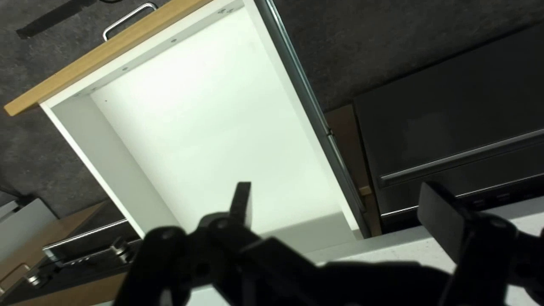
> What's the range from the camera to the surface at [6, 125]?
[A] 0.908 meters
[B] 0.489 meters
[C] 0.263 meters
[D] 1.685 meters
[D] 1.685 meters
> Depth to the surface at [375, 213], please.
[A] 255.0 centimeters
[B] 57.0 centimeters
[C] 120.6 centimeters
[B] 57.0 centimeters
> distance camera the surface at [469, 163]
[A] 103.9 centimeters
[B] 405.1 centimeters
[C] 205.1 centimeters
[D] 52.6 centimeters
[D] 52.6 centimeters
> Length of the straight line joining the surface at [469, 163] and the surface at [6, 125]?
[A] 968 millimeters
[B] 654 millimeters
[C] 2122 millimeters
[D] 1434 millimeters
[C] 2122 millimeters
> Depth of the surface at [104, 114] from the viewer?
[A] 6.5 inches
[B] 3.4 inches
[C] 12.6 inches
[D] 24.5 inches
[D] 24.5 inches
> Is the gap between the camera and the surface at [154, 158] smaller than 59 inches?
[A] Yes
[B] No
[A] Yes
